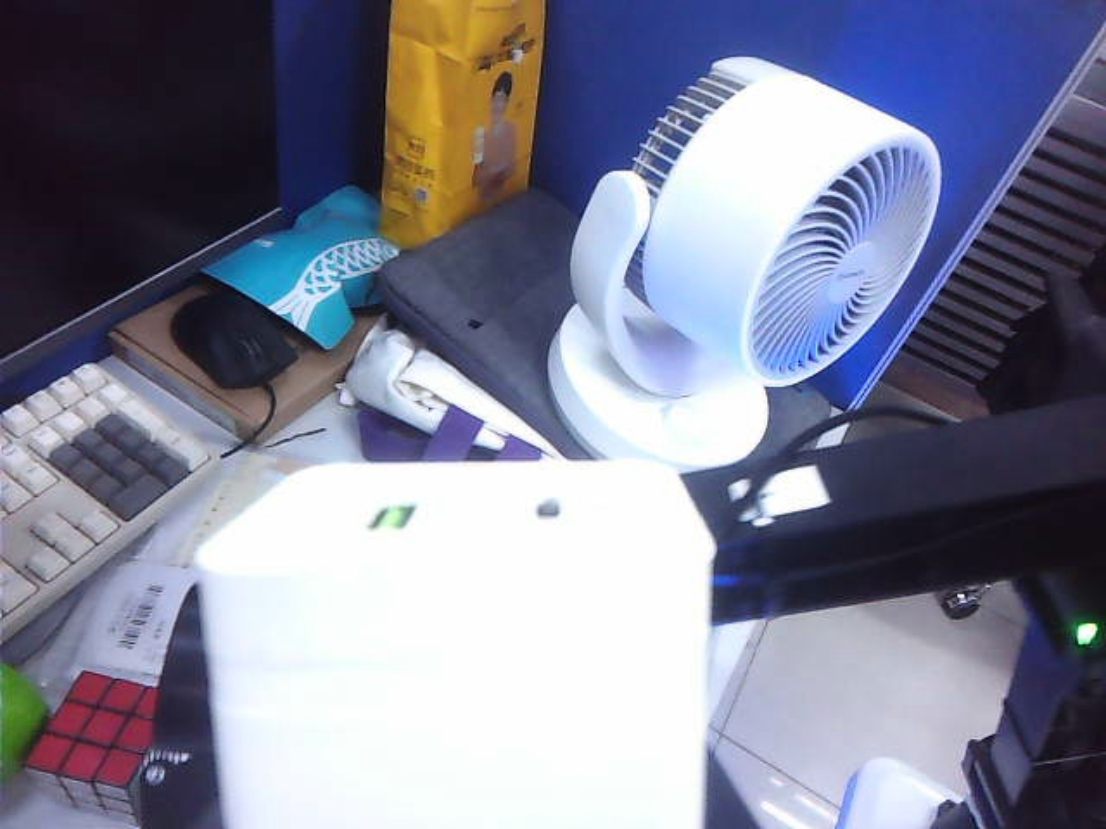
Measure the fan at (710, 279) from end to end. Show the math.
True size ≈ 32.1 cm
Edges: (572, 430), (869, 107)
Size in pixels = sqrt((869 - 572)^2 + (430 - 107)^2) = 439 px
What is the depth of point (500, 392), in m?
0.683
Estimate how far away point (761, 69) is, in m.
0.549
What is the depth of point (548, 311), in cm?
76.0
